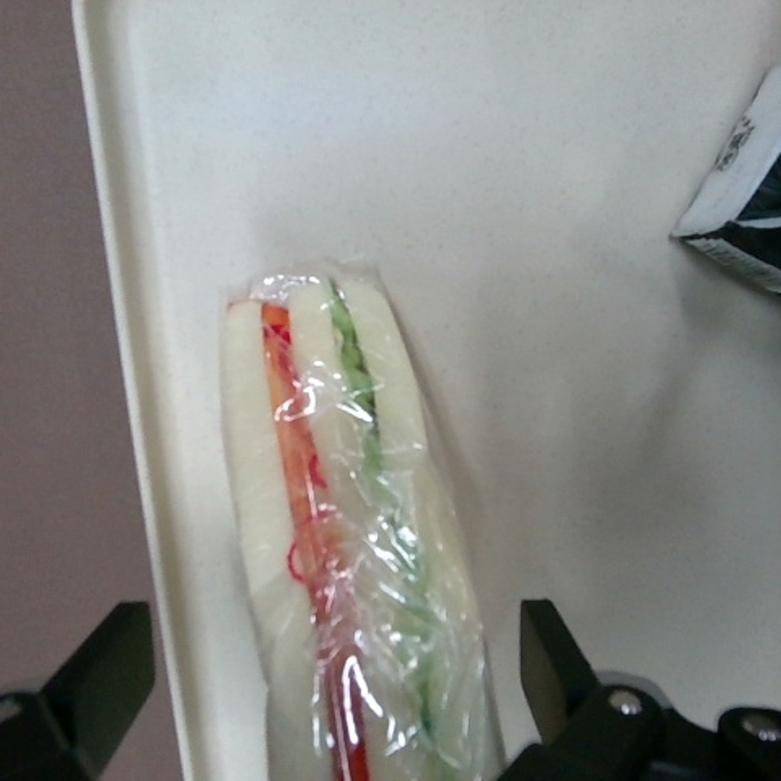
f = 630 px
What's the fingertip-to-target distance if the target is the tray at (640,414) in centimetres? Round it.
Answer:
11
